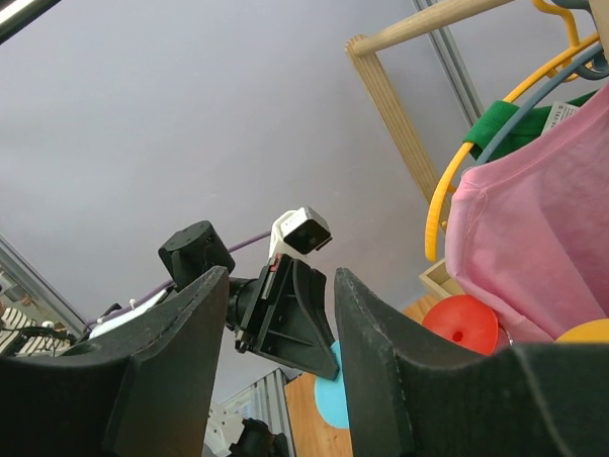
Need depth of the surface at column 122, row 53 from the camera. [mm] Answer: 744 mm
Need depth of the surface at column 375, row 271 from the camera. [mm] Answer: 993 mm
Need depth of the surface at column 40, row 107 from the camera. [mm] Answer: 750 mm
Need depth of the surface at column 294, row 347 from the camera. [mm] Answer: 363 mm
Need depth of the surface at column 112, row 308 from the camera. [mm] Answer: 685 mm
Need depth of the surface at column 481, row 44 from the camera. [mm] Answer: 772 mm
